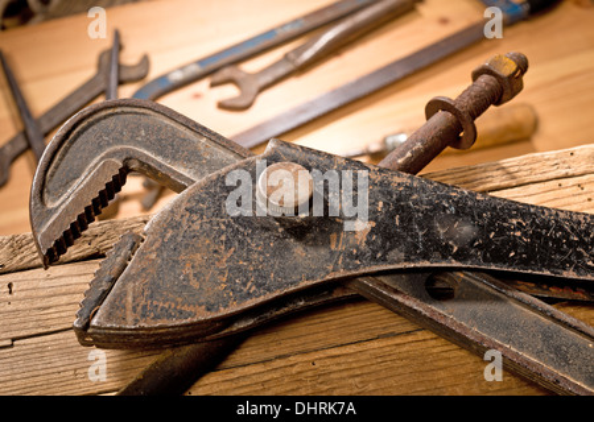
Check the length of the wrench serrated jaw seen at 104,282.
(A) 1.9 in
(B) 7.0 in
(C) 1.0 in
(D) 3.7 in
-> (A)
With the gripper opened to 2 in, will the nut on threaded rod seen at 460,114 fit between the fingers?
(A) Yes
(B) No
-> (A)
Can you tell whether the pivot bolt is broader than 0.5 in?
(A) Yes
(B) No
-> (A)
